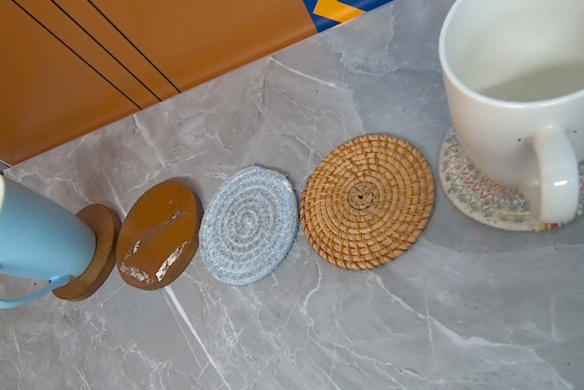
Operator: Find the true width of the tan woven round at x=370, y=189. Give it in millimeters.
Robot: Approximately 106 mm
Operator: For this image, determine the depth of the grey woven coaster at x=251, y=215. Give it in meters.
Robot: Approximately 0.340 m
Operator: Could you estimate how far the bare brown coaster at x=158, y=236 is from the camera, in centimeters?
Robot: Approximately 37.9 cm
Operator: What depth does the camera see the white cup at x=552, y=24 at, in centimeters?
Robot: Approximately 19.4 cm
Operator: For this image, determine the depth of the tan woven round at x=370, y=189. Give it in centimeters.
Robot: Approximately 29.4 cm
